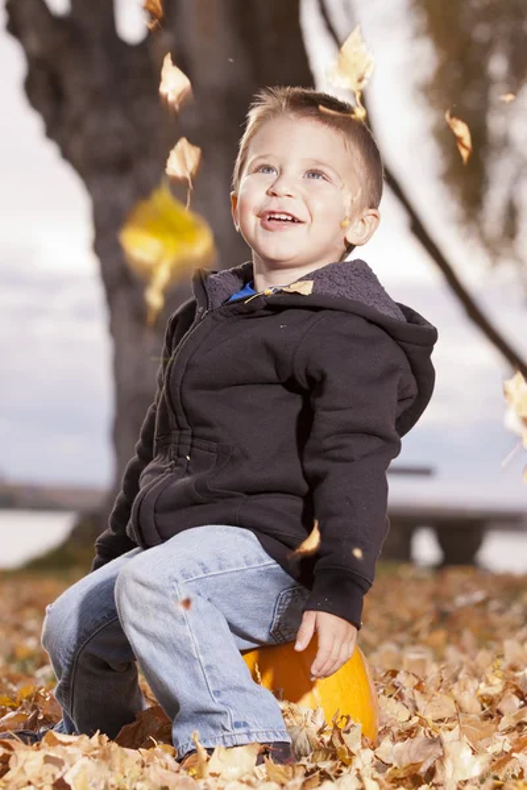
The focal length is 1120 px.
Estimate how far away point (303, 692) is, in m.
2.902
